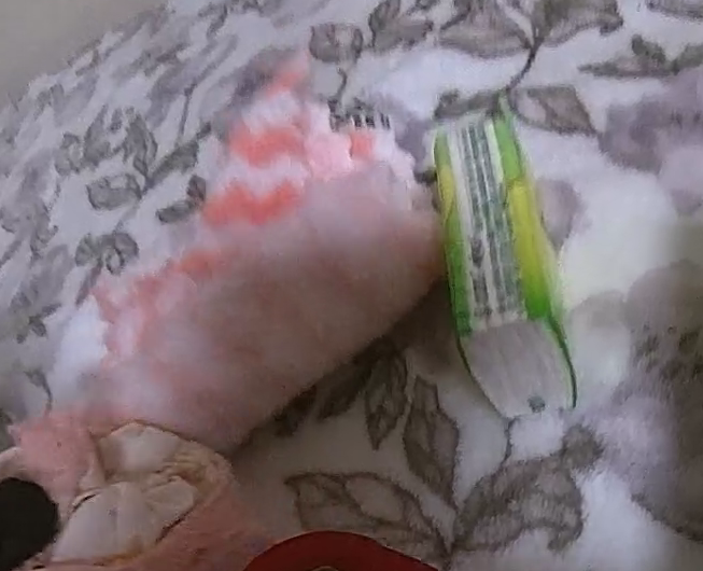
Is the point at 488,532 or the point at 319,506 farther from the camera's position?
the point at 319,506

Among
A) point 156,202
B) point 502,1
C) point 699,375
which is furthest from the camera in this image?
point 156,202

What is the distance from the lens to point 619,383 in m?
0.161

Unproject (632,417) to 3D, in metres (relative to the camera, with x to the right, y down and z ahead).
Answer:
(0.071, 0.031, 0.155)

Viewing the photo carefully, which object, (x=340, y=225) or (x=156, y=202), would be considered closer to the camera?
(x=340, y=225)

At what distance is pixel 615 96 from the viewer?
21.2cm

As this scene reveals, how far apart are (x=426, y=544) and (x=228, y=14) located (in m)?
0.360

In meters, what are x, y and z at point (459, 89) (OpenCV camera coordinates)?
(0.041, -0.078, 0.249)

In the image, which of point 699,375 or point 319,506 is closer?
point 699,375

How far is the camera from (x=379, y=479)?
0.594 feet

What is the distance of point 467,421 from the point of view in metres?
0.177

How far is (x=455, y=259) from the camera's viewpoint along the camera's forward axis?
0.488ft

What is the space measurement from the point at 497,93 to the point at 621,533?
0.163 metres

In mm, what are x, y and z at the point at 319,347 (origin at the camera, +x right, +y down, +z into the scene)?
(-9, 17, 182)

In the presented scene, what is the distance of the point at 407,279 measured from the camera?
17.3 cm

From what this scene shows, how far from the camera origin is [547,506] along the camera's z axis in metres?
0.153

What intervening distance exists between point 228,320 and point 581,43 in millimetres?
170

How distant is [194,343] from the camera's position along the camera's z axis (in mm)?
176

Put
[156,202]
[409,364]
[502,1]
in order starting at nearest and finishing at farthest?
1. [409,364]
2. [502,1]
3. [156,202]

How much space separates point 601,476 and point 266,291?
3.86 inches

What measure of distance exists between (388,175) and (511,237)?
0.148 ft

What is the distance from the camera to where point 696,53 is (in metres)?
0.206

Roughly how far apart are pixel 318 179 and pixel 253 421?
0.241 feet
